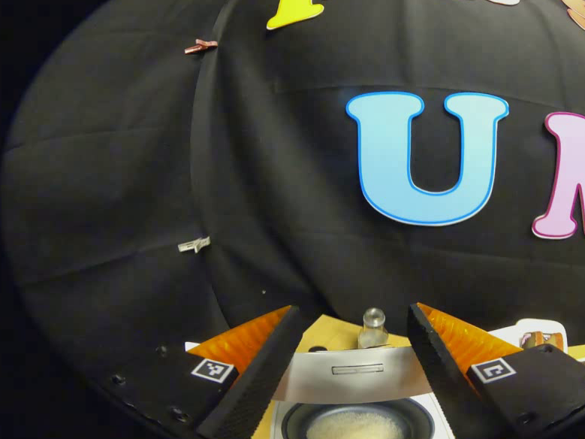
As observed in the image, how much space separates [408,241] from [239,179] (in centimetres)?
46.5

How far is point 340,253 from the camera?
0.533 metres

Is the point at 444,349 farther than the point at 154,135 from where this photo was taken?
No

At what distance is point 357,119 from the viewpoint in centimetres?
43.1

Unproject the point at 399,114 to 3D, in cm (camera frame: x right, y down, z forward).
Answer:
(19.5, -22.9, 38.2)

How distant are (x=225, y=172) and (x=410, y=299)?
0.611 m

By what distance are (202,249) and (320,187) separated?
477 mm

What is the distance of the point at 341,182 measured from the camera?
1.625 ft

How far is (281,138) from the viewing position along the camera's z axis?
0.535 metres

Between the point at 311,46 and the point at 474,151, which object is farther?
the point at 311,46

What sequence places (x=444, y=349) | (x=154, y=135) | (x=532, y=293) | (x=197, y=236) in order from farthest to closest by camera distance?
(x=197, y=236) > (x=154, y=135) > (x=532, y=293) > (x=444, y=349)

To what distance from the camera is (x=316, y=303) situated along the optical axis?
635mm

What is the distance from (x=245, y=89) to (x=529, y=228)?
2.469 feet

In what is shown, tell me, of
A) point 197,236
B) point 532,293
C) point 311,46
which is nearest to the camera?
point 532,293

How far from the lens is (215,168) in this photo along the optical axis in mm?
669

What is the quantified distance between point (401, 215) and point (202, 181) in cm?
56.6

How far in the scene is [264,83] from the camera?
20.36 inches

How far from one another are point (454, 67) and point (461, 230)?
0.370 meters

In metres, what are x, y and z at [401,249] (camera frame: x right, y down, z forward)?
(0.222, 0.073, 0.457)

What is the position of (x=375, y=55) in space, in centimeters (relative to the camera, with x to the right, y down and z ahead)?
(14.5, -38.1, 35.9)

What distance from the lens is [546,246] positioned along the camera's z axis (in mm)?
266

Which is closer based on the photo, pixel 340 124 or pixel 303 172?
pixel 340 124

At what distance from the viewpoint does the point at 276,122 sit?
53.1cm
